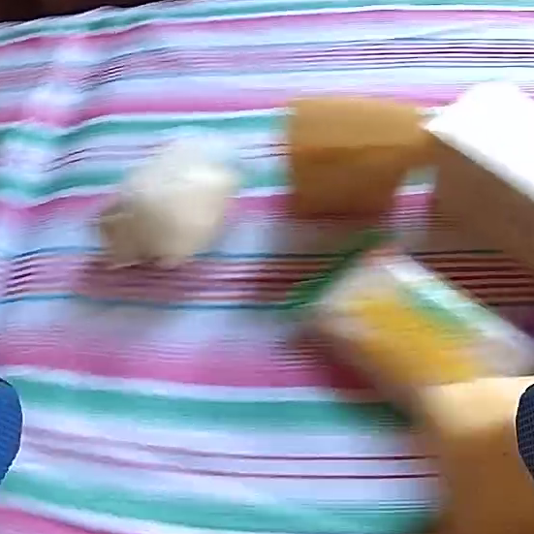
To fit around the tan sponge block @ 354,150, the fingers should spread 6.5 cm.
